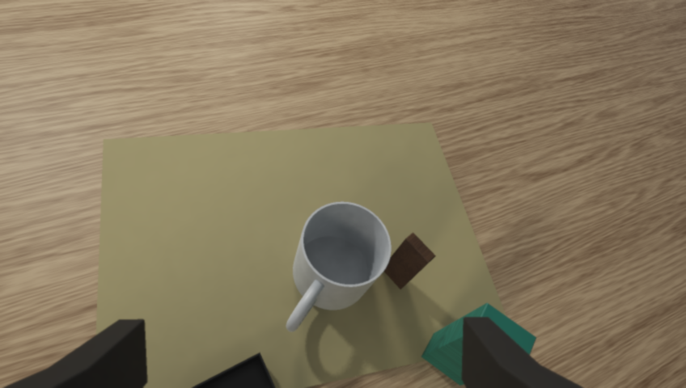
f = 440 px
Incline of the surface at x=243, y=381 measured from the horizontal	0 degrees
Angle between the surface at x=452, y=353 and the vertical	0 degrees
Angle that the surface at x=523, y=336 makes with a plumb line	90 degrees
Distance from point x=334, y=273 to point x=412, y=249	9.3 cm
